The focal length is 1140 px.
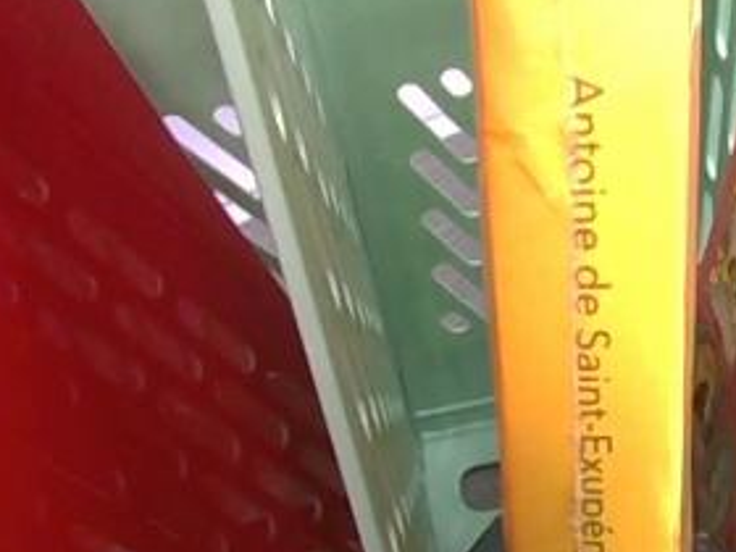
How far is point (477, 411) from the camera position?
337mm

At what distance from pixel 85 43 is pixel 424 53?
0.064 metres

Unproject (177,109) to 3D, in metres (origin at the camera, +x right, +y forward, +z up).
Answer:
(-0.036, 0.249, 0.033)

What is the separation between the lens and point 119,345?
245 millimetres

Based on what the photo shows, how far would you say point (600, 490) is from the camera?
81mm

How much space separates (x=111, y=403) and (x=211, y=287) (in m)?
0.040

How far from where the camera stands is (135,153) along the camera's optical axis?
249mm

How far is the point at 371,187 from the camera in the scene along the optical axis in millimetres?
267

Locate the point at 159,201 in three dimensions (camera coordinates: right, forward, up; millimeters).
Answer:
(-41, 255, 15)

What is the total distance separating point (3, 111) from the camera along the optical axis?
0.751ft

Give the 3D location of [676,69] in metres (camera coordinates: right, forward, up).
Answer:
(0.019, 0.070, 0.013)

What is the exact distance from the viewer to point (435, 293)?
0.297m

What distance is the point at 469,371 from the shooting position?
1.068 feet

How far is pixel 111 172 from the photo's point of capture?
0.810ft
